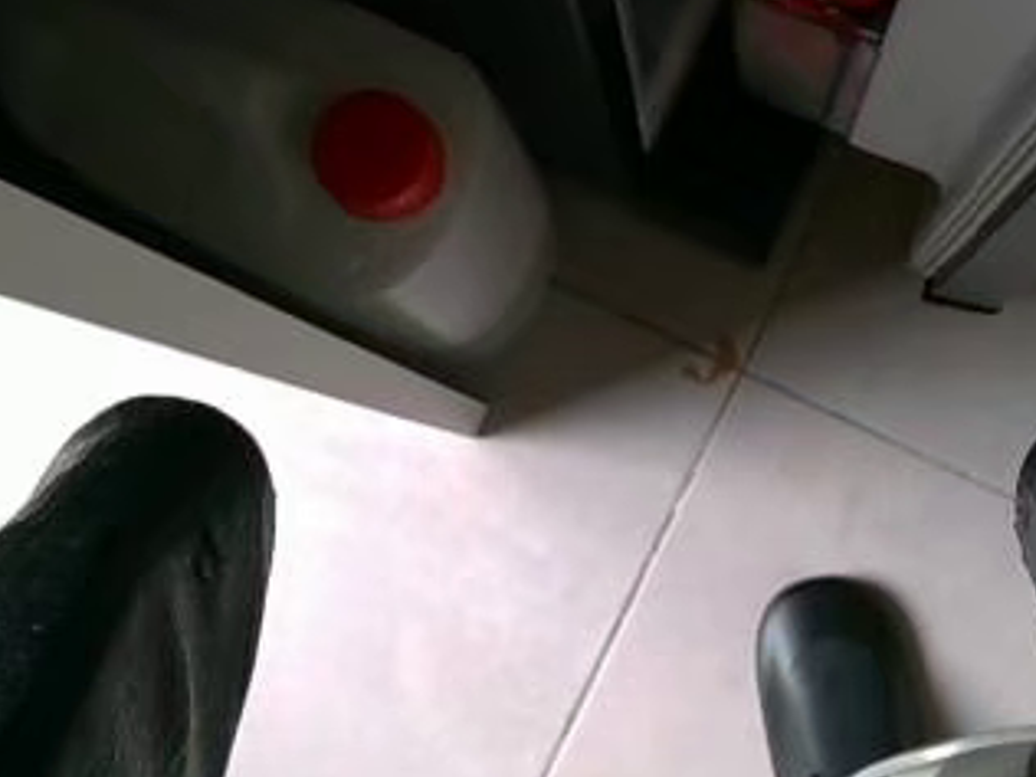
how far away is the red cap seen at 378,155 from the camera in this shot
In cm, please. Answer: Approximately 44.5 centimeters
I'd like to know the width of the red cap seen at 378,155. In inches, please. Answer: Approximately 1.7 inches
